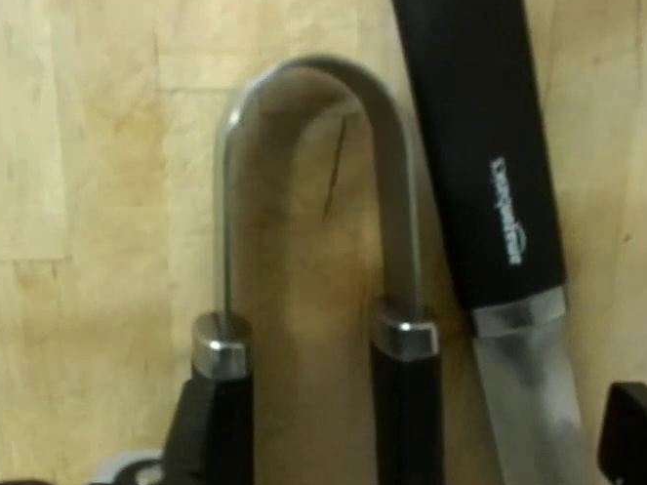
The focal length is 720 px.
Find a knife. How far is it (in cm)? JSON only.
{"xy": [457, 8], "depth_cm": 15.3}
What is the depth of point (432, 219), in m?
0.177
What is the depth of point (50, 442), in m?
0.189
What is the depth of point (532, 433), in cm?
19.0
